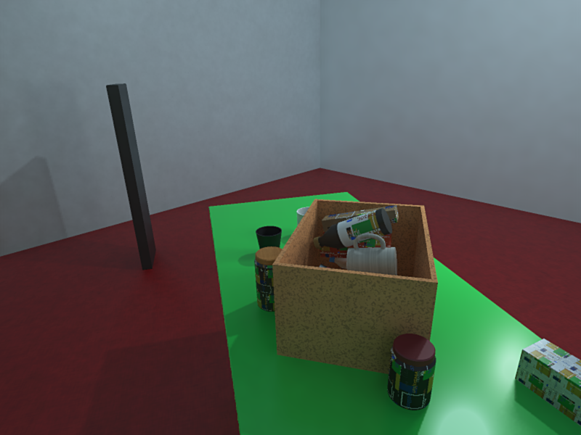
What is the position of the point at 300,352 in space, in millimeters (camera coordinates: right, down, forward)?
(21, 284, 778)

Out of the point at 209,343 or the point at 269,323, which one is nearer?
the point at 269,323

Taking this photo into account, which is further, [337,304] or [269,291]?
[269,291]

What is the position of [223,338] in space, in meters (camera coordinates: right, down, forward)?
(-0.351, 0.636, 1.938)

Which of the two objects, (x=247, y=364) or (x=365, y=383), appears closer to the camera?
(x=365, y=383)

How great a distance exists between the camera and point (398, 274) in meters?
1.081

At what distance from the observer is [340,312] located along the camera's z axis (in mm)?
715

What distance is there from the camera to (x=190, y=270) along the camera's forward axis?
261.8 cm

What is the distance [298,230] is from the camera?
86.8cm

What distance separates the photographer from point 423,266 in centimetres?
79.8

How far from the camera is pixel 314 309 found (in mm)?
729

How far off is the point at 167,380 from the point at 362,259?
4.234 feet

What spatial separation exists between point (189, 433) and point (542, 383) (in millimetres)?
1261

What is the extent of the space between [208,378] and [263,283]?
1.018 metres

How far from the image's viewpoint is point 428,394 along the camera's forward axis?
0.650m

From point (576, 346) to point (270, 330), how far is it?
69.46 inches

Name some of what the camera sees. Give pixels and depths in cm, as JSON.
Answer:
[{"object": "jar", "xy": [411, 371], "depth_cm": 62.3}, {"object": "cup", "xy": [269, 239], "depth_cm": 117.1}, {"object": "mug", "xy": [372, 257], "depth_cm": 82.7}, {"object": "bottle", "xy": [354, 229], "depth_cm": 87.9}]

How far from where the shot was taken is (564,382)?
2.071ft
